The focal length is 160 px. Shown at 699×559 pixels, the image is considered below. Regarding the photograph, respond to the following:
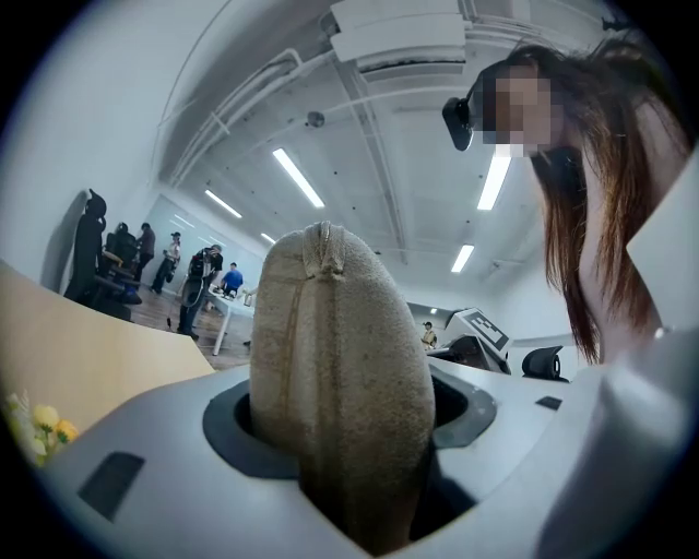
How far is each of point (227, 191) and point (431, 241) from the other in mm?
5571

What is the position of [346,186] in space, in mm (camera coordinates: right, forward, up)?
(-104, 3082, 1855)

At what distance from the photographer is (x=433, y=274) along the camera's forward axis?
15.121ft

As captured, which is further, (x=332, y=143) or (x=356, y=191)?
(x=356, y=191)

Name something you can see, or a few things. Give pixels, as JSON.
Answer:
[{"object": "case", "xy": [340, 372]}]

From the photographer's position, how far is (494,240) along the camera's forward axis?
2729mm

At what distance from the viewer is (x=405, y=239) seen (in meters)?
3.980

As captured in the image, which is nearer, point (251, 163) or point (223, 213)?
point (251, 163)

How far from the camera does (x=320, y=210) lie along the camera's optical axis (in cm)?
412.9

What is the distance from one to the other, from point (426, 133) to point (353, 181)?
1.605 metres

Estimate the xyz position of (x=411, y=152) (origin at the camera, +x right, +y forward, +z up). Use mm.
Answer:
(838, 1935, 1782)

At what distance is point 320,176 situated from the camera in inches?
118.66

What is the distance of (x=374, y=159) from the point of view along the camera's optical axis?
2.210 meters

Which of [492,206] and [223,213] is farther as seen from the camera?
[223,213]

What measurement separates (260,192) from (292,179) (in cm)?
142.6

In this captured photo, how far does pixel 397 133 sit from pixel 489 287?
446.0 cm

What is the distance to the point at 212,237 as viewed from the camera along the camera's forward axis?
392.8 centimetres

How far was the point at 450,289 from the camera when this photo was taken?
4.315 metres
